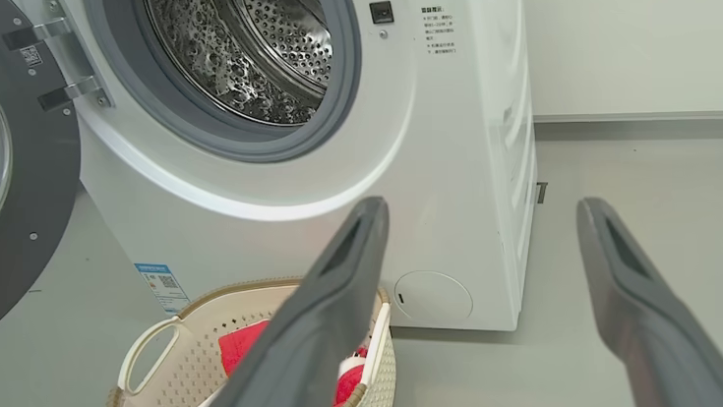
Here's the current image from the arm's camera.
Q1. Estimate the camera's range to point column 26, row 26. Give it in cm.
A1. 56.5

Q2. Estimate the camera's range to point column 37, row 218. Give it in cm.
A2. 58.1

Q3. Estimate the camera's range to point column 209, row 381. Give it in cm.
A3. 65.5

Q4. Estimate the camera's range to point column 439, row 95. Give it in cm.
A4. 45.8

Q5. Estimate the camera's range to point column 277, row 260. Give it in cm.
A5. 66.0

